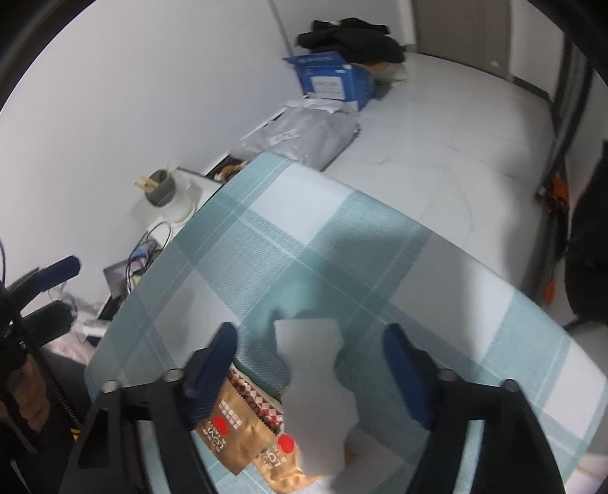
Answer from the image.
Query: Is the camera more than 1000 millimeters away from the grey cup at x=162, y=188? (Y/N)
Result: N
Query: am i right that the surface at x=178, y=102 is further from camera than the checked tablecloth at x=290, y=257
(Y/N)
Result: Y
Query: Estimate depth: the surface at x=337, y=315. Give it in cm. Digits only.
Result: 14.6
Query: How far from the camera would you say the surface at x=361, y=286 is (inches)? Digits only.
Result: 5.9
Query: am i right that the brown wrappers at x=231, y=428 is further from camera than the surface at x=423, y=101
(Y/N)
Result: N
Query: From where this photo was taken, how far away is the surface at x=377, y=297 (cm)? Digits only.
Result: 14.4
